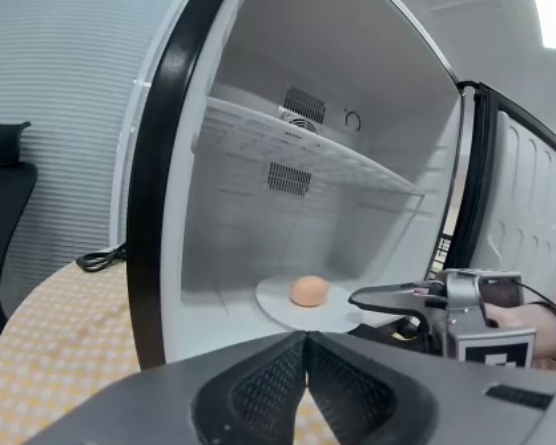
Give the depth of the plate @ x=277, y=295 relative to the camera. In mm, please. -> 262 mm
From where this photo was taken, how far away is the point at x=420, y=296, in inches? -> 6.5 in
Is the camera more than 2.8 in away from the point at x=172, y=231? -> yes
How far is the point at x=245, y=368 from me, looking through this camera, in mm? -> 68 mm
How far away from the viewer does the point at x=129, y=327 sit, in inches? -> 8.5 in
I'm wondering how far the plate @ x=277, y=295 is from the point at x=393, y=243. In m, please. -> 0.241 m
